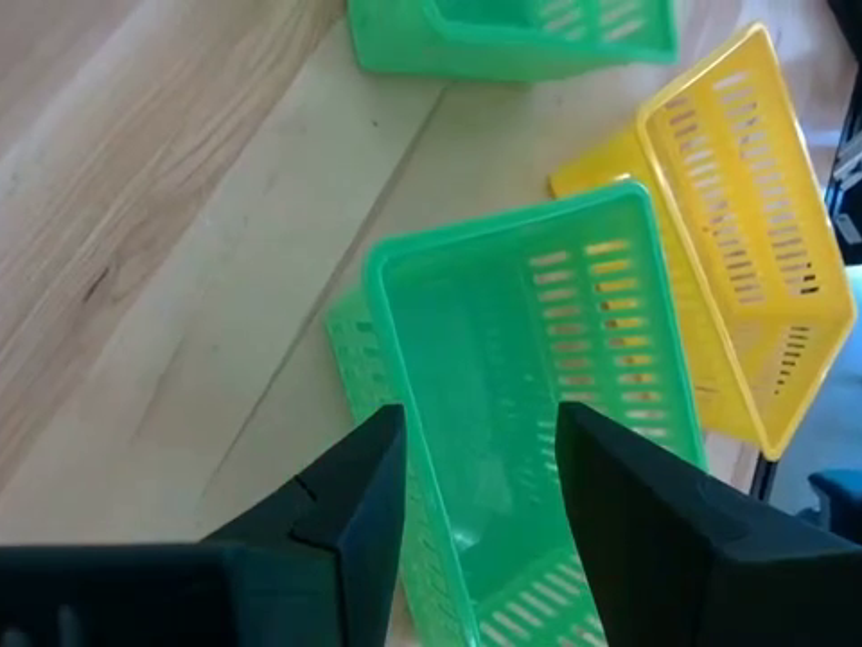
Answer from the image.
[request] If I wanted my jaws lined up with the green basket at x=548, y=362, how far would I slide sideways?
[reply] 1.5 inches to the right
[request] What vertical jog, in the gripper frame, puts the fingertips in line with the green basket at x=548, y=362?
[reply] 1.5 inches down
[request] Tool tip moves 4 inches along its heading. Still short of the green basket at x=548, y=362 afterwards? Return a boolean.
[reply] True
